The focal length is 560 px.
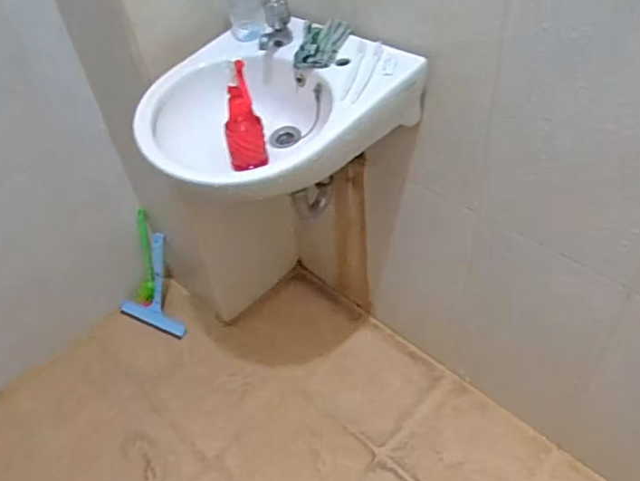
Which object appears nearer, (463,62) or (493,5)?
(493,5)

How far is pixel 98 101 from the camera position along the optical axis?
1395mm

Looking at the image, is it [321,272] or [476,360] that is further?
[321,272]

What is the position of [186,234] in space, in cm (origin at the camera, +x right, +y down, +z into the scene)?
(-39.1, -1.9, 162.4)

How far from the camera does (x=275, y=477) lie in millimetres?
1312

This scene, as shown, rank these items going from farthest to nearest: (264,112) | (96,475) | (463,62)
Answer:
(96,475)
(264,112)
(463,62)

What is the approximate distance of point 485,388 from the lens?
1.371 meters

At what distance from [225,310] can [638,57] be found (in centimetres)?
123.7

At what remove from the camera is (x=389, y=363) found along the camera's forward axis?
1.495 m

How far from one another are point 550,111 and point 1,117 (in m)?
1.289

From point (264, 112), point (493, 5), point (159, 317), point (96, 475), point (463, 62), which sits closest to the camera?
point (493, 5)

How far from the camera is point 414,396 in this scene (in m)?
1.418

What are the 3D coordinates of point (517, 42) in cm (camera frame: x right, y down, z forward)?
(29.1, -29.3, 82.0)

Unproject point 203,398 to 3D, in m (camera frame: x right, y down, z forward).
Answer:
(-0.310, 0.418, 1.488)

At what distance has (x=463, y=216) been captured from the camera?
3.650 feet

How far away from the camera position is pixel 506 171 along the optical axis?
984 mm

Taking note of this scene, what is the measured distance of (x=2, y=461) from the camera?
142.8 centimetres

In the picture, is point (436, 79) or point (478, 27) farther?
point (436, 79)

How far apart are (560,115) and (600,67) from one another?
10.0cm

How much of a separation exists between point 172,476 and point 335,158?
3.030 feet

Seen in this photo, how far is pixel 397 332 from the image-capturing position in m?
1.533

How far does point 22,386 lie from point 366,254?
1046 mm

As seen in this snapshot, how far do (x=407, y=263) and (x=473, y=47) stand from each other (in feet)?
1.937
